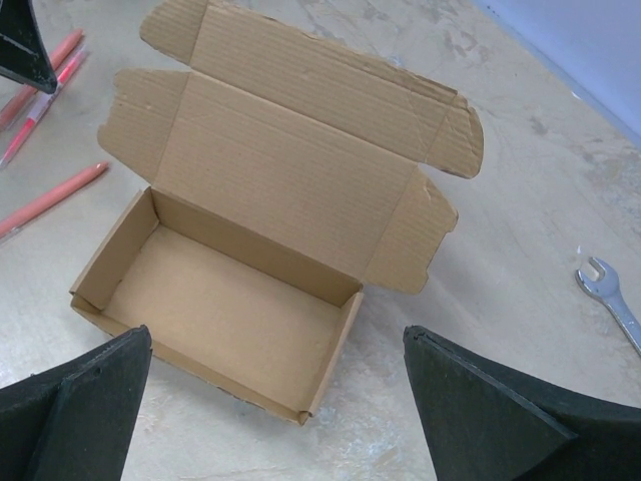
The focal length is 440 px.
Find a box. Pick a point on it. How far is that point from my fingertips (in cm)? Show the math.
Where the fingertips would meet: at (276, 352), depth ≈ 14.6 cm
Box: at (291, 210), depth ≈ 30.9 cm
Ahead = object depth − fingertip depth = 30.9 − 14.6 = 16.3 cm
Right of the fingertips ≈ 0.8 cm
Down from the fingertips ≈ -6.0 cm
Straight-line distance = √(ahead² + right² + down²) = √(16.3² + 0.8² + (-6.0)²) = 17.4 cm
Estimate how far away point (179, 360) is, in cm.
30.0
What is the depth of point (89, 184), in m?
0.385
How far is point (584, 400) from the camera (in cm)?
8.1
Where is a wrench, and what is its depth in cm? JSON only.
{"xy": [604, 288], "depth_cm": 36.8}
